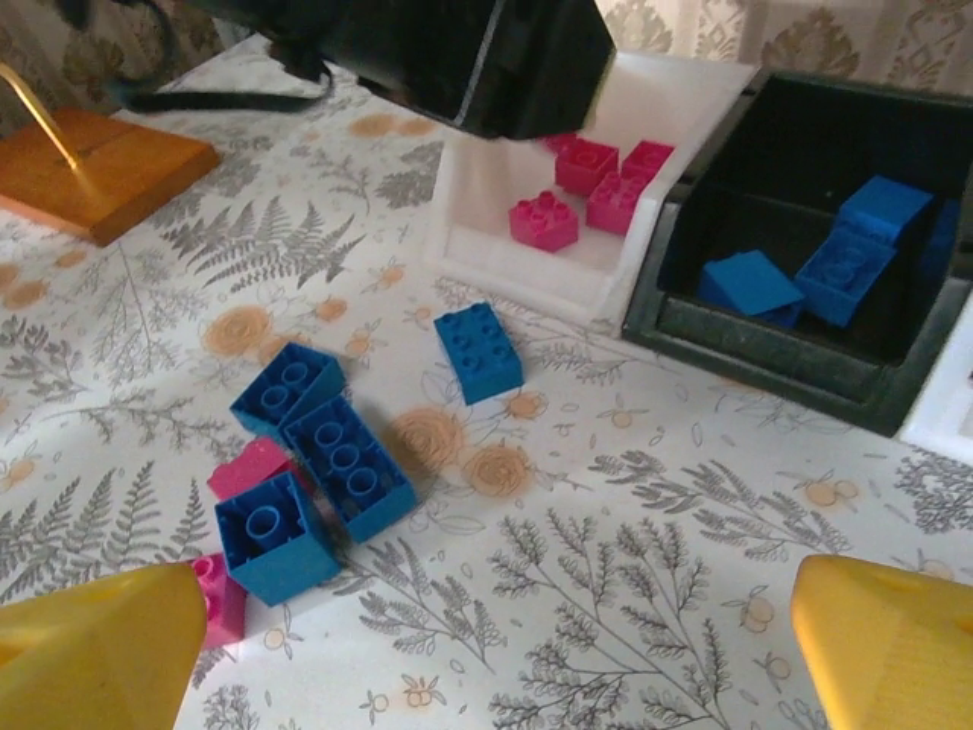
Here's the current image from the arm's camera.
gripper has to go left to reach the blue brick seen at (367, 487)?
Yes.
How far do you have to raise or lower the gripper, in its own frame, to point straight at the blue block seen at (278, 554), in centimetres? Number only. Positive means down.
8.4
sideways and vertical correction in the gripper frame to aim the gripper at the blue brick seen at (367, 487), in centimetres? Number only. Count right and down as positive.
[-5.5, 9.0]
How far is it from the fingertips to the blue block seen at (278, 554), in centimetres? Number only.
15.1
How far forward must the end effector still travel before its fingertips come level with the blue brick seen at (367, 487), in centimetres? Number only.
14.8
